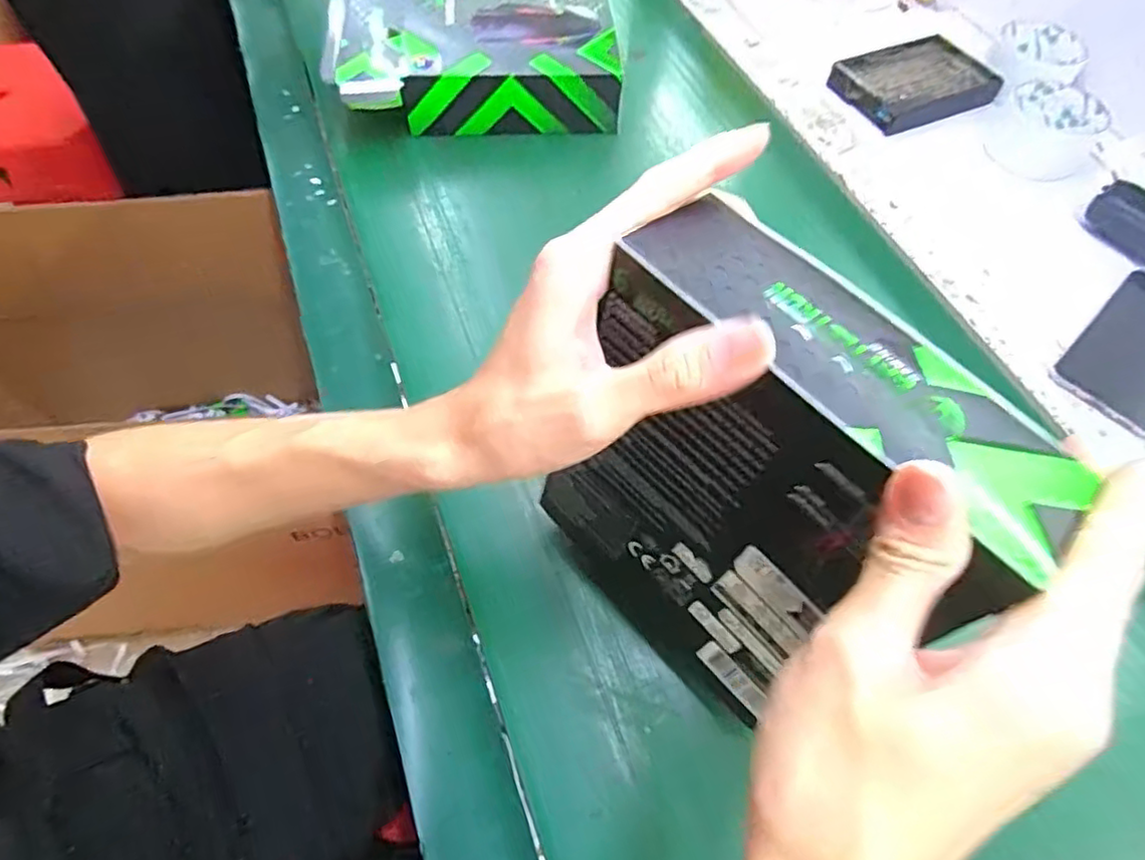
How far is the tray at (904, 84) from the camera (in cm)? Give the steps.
Edge pixels: (826, 82), (1003, 82)
Actual size ≈ 17.0 cm
Size in pixels = 1003 - 826 = 177 px
Focal length ≈ 640 px
Depth = focal length × actual size / size in pixels = 640 × 17.0 / 177 = 61.5 cm
